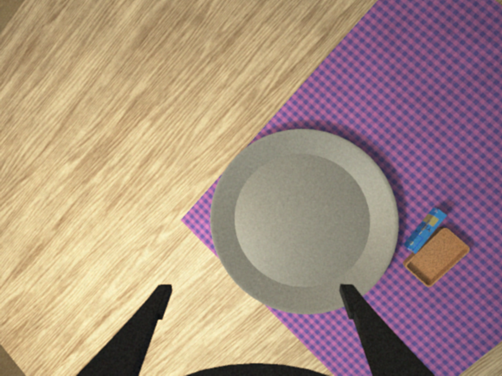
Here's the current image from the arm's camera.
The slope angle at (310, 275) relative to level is 0°.
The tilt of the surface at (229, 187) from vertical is 66°.
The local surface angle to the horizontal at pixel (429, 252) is 0°.
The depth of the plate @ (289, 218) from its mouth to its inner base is 15 mm.
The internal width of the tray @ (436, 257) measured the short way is 41 mm.
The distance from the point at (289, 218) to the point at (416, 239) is 173 mm.
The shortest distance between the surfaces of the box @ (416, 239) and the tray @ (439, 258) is 4 mm.
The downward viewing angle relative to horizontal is 78°.
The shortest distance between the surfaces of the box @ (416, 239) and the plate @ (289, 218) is 15 mm.
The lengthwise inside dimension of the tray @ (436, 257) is 73 mm.
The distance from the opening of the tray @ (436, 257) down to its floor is 10 mm.
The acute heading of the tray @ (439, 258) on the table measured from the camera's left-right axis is 48°.
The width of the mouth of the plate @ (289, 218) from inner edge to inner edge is 265 mm.
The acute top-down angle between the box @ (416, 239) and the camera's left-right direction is 55°.
